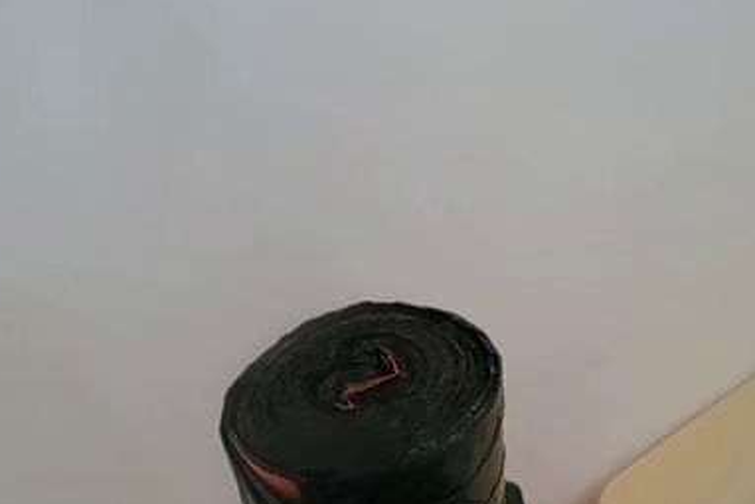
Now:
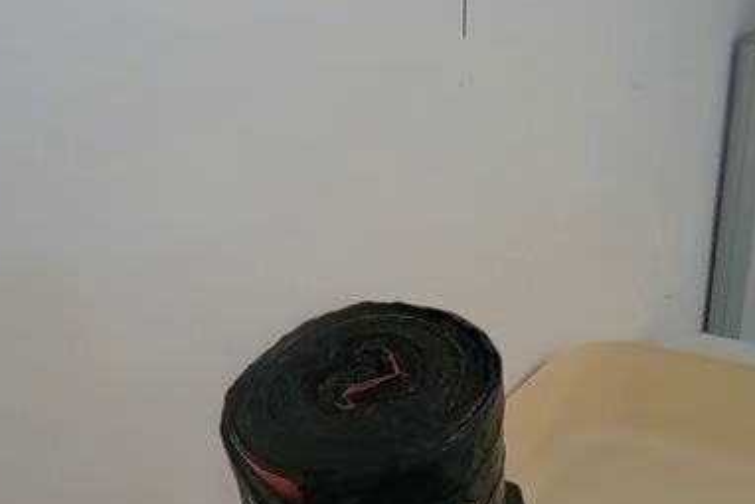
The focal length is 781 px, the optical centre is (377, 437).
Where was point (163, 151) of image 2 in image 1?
[591, 97]
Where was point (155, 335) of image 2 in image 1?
[565, 234]
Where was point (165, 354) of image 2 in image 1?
[568, 251]
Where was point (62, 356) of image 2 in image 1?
[509, 238]
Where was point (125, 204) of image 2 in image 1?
[562, 134]
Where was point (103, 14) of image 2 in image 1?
out of view
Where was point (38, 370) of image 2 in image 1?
[494, 246]
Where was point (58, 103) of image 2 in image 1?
[536, 60]
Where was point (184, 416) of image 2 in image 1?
[573, 301]
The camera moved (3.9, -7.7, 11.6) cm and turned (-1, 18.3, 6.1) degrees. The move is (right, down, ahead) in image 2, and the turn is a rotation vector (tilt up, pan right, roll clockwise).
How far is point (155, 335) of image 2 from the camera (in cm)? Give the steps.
Match in image 1: (565, 234)
Lens distortion: small
Corrected for the turn = (565, 234) rotated by (1, -18.3, -6.1) degrees = (290, 218)
Disparity in x = 290 - 155 = 135 px
Pixels from centre = 290 - 377 = -87 px
Depth = (focal length × move right - pixels from centre × move ahead) / disparity = (781 × 3.9 - (-87) × 11.6) / 135 = (3045.9 - (-1009.2)) / 135 = 4055.1 / 135 = 30.0 cm
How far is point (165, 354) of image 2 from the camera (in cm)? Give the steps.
Match in image 1: (568, 251)
Lens distortion: small
Corrected for the turn = (568, 251) rotated by (1, -18.3, -6.1) degrees = (294, 235)
Disparity in x = 294 - 165 = 129 px
Pixels from centre = 294 - 377 = -83 px
Depth = (focal length × move right - pixels from centre × move ahead) / disparity = (781 × 3.9 - (-83) × 11.6) / 129 = (3045.9 - (-962.8)) / 129 = 4008.7 / 129 = 31.1 cm
